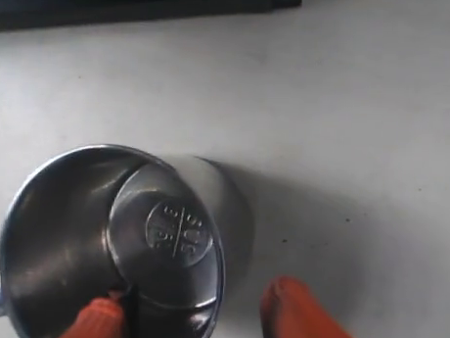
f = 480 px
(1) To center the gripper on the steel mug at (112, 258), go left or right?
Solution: left
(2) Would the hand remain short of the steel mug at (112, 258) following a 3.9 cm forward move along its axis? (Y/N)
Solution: Y.
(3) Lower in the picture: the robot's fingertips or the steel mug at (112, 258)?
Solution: The robot's fingertips.
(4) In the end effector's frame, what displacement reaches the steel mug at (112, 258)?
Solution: Left 4.4 cm, down 3.7 cm and forward 9.8 cm.
